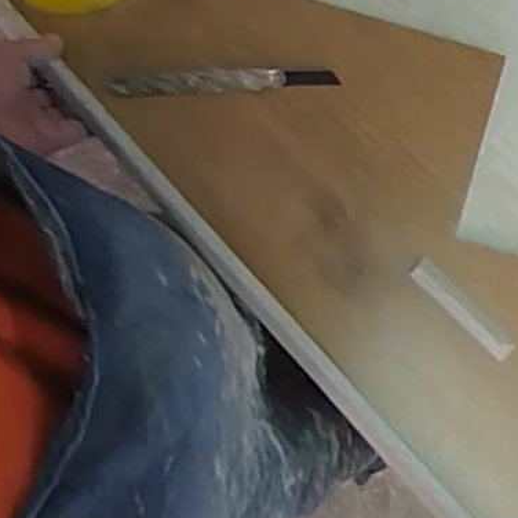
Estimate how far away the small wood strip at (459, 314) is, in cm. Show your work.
Edges: (416, 264), (509, 356)
Physical span parallel to the image plane ≈ 10.4 cm
Span in pixels = √((509 − 416)² + (356 − 264)²) = 131 px
Focal length ≈ 770 px
Depth = focal length × physical span ÷ span in pixels = 770 × 10.4 ÷ 131 = 61.1 cm
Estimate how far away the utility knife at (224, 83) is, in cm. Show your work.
Edges: (107, 85), (337, 76)
Physical span parallel to the image plane ≈ 19.0 cm
Span in pixels = √((337 − 107)² + (85 − 76)²) = 230 px
Depth = focal length × physical span ÷ span in pixels = 770 × 19.0 ÷ 230 = 63.6 cm
